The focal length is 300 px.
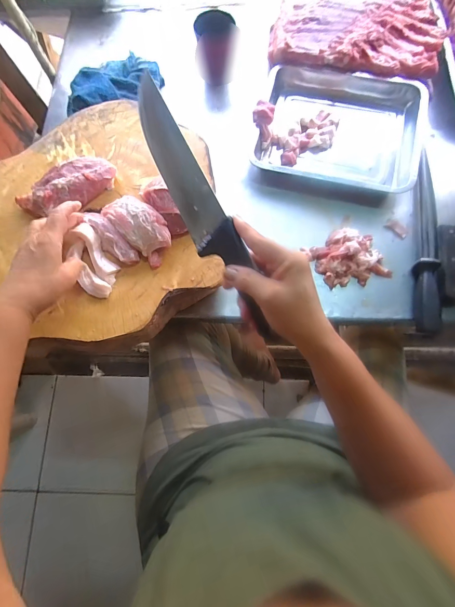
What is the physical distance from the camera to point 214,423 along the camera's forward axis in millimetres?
476

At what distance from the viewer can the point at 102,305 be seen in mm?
415

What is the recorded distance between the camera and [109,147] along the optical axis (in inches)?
19.51

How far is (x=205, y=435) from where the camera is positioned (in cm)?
46.2

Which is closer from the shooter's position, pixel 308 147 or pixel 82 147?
pixel 82 147

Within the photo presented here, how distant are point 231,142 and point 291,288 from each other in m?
0.499

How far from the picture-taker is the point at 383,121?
1.961 feet

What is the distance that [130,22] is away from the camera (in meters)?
0.721

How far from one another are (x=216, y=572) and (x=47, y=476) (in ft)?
3.718

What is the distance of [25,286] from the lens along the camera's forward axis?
32.8cm

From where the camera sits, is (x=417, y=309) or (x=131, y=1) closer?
(x=417, y=309)

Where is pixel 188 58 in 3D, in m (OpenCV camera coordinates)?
(-0.093, -0.586, 0.714)

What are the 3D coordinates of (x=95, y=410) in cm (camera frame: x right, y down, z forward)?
(-48.7, 39.3, 109.8)

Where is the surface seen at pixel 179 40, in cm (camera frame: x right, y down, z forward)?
(-11.5, -63.2, 71.6)

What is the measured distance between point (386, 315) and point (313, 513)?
1.183ft

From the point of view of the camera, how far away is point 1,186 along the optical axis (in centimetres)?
47.1

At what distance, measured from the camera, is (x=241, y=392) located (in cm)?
53.1

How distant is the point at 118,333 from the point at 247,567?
0.962 feet

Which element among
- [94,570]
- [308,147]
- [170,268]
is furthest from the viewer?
[94,570]

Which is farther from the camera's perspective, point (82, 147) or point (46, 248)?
point (82, 147)

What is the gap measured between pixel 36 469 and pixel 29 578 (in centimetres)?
31.2

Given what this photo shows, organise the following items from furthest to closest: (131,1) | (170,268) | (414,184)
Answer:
(131,1)
(414,184)
(170,268)

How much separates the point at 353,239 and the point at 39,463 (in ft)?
4.082
